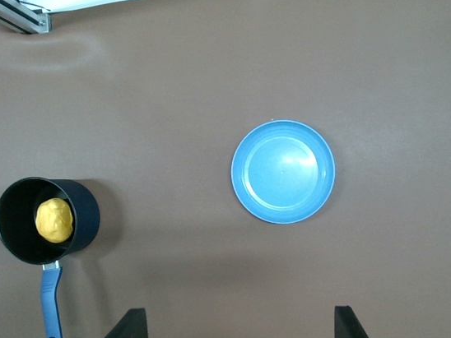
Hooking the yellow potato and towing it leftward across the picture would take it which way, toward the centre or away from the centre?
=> away from the centre
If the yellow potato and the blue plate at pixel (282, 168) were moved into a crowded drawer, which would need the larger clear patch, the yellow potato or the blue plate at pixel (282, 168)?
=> the blue plate
